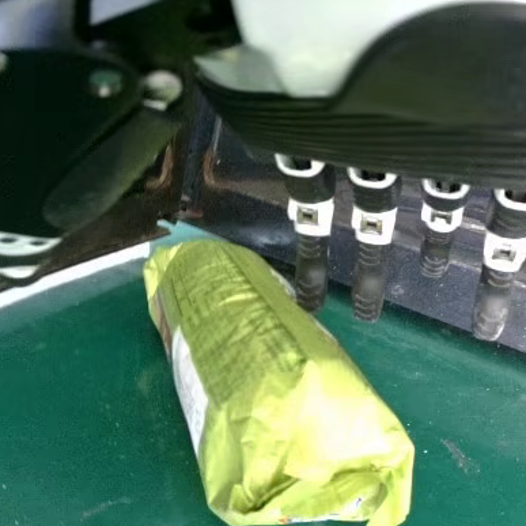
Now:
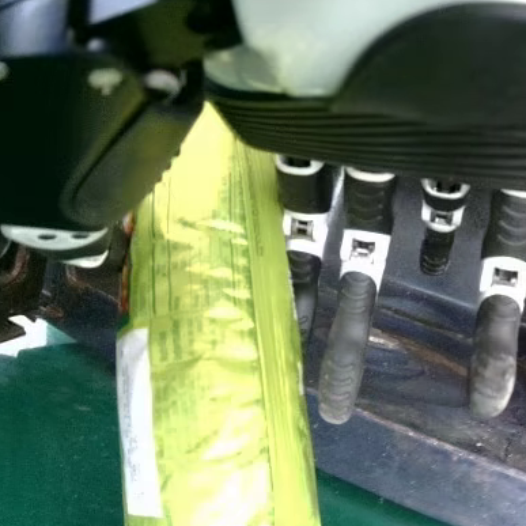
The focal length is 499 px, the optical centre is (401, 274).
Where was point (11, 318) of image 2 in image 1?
[157, 221]
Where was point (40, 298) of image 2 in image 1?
[179, 203]
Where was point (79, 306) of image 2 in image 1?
[219, 206]
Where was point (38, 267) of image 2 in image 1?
[178, 175]
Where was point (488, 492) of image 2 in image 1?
out of view
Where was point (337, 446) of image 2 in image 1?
[461, 300]
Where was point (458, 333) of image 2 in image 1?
out of view
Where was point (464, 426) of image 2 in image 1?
out of view
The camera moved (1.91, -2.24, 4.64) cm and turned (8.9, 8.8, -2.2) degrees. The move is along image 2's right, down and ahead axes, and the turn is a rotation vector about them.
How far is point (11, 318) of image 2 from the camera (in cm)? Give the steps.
In image 1: (157, 221)
Lens distortion: too large to triangulate
Depth by eye ~ 22.4 cm
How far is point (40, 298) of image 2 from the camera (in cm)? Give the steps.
In image 1: (179, 203)
Lens distortion: too large to triangulate
Depth by eye ~ 24.5 cm
